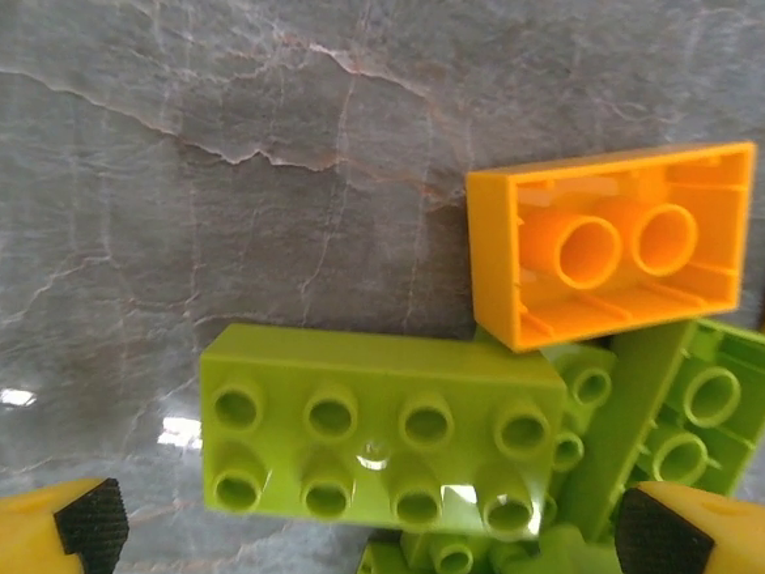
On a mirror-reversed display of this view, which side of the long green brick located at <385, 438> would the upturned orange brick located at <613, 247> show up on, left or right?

left

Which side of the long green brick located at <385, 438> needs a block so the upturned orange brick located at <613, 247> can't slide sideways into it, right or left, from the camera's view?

right

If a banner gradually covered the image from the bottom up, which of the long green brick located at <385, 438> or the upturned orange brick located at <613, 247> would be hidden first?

the long green brick

